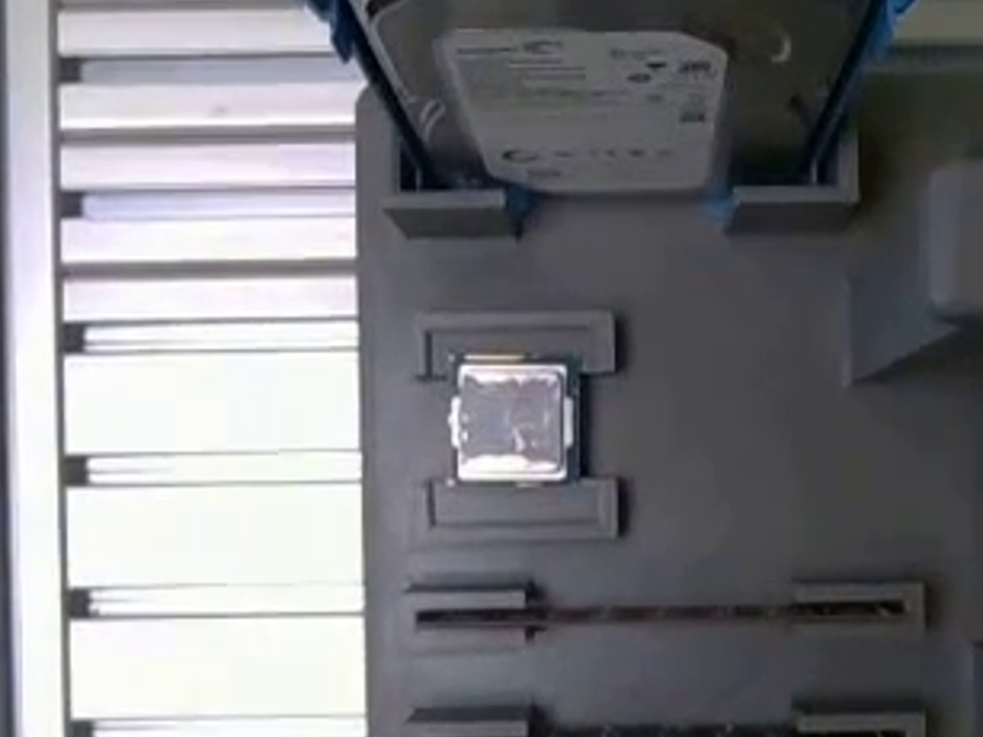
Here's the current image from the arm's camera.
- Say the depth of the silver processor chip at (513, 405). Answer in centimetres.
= 35.6
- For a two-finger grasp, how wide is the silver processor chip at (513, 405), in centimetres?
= 3.4
